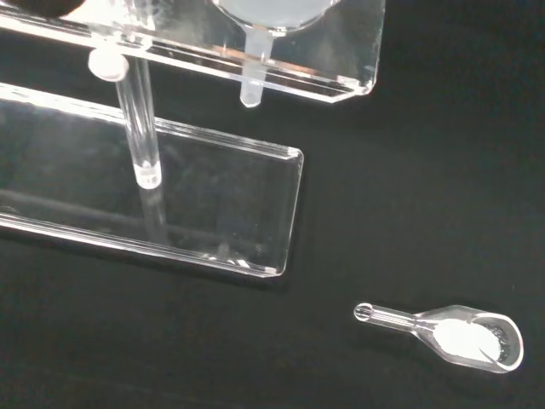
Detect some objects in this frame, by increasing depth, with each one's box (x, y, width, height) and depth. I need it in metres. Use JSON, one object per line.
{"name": "white powder", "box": [433, 319, 68, 43], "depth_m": 0.327}
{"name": "clear plastic scoop", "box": [353, 303, 171, 70], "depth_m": 0.327}
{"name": "clear acrylic rack", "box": [0, 0, 384, 278], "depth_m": 0.348}

